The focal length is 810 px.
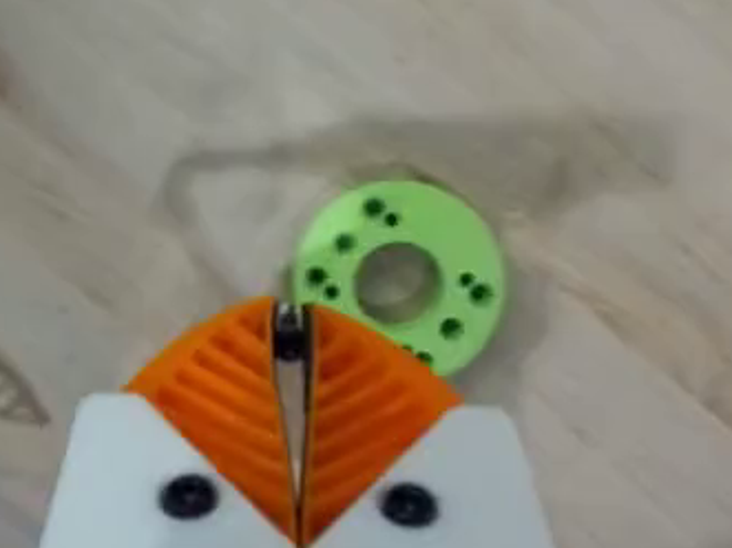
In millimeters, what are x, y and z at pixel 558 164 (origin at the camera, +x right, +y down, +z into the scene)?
(82, -47, 362)

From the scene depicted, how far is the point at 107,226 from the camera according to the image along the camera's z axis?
35.2cm

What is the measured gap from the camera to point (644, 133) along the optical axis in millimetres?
362

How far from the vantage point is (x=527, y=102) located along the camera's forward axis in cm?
35.7

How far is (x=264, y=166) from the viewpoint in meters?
0.35

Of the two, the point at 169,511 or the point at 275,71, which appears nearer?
the point at 169,511

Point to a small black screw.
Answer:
(288, 332)

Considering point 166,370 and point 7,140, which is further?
point 7,140

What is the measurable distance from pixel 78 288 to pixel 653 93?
0.27 m

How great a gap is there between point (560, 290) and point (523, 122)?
0.08 meters

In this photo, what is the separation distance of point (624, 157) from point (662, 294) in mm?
63

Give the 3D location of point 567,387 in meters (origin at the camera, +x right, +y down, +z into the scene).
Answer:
(0.089, 0.051, 0.375)

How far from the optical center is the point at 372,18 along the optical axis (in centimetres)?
34.8

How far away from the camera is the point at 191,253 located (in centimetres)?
35.6

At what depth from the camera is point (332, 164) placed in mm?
355

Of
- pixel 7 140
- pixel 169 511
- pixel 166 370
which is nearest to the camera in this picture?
pixel 169 511

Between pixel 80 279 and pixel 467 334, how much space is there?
17.3 centimetres

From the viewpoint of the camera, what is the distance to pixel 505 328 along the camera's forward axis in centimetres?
36.9

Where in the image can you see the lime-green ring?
(399, 277)
